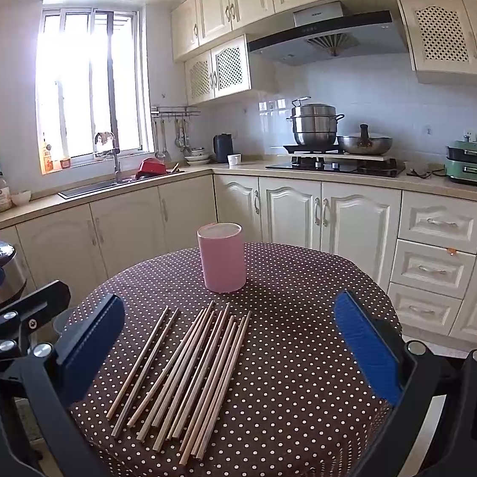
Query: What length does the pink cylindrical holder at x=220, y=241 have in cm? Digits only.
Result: 13.5
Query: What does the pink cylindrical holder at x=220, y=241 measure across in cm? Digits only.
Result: 7.9
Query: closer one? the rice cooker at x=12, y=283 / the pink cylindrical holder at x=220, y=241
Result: pink cylindrical holder
